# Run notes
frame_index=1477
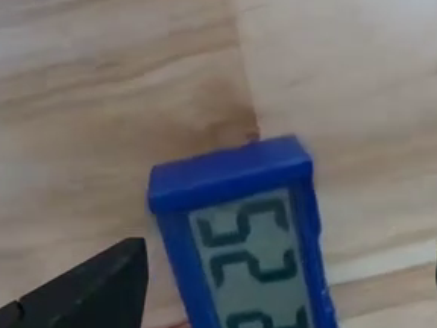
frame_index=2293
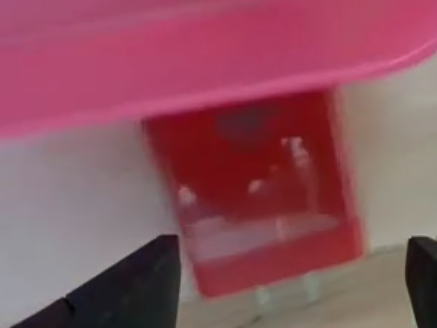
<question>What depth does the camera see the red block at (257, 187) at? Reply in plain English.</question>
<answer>11.5 centimeters.</answer>
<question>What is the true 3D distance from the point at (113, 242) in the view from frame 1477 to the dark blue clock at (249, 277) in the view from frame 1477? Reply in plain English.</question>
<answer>About 3.6 centimeters apart.</answer>
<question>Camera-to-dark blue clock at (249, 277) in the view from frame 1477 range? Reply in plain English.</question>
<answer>Approximately 10.7 centimeters.</answer>
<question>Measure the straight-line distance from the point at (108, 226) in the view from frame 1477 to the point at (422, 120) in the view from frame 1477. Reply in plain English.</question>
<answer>My estimate is 7.9 centimeters.</answer>
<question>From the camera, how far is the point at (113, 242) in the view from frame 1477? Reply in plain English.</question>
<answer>About 12.1 centimeters from the camera.</answer>
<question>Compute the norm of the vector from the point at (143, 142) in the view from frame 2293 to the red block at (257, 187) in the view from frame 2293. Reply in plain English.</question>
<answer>They're about 3.9 centimeters apart.</answer>
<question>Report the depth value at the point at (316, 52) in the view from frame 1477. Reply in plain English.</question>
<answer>Its depth is about 10.7 centimeters.</answer>
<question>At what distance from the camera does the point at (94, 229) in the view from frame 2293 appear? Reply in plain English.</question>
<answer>The camera is 14.5 centimeters from the point at (94, 229) in the view from frame 2293.</answer>
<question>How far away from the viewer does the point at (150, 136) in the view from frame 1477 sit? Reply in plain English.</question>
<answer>11.2 centimeters, roughly.</answer>
